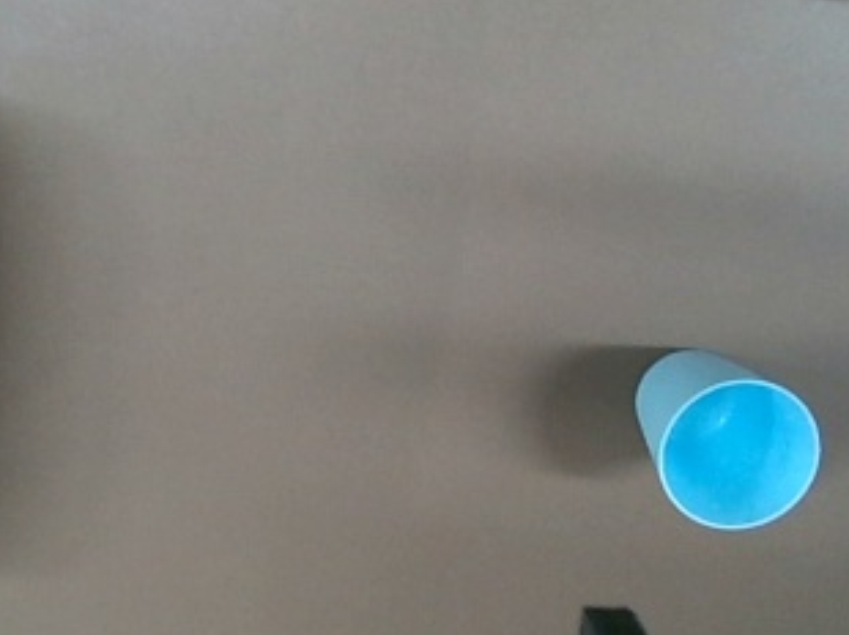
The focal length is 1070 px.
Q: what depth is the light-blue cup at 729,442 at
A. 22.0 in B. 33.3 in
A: A.
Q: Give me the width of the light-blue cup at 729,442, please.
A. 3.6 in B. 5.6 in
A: A.
